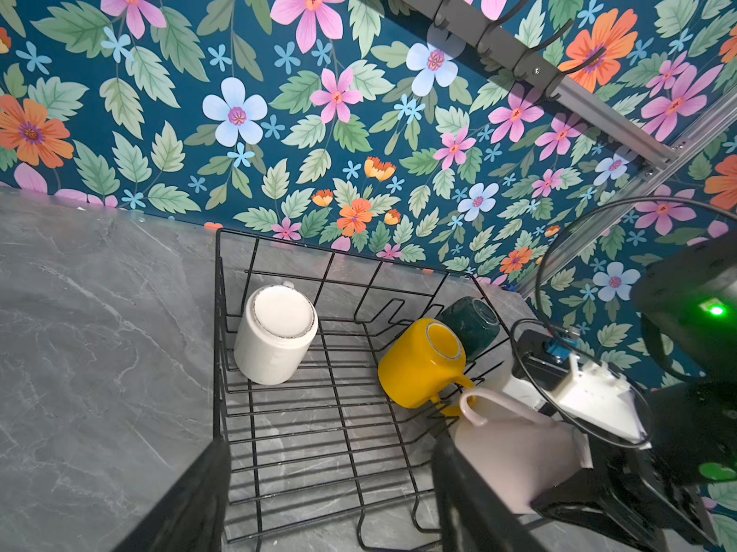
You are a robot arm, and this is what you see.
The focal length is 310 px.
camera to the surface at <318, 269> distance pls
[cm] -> Maybe 57.5 centimeters.
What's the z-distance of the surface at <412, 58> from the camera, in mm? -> Roughly 455 millimeters from the viewpoint.
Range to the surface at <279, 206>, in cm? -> I'd say 54.6 centimeters.
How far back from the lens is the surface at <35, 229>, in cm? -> I'd estimate 35.5 centimeters.
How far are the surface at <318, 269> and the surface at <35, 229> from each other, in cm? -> 40.3 centimeters
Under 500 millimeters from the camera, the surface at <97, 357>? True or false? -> true
